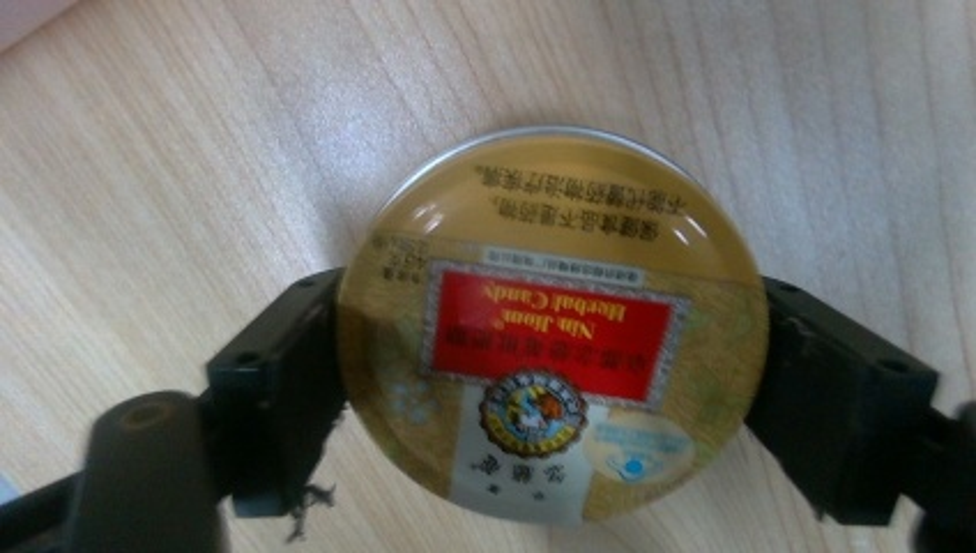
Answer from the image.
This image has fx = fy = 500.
> Does the round gold candy tin measure wider than 4.1cm across? Answer yes or no.
yes
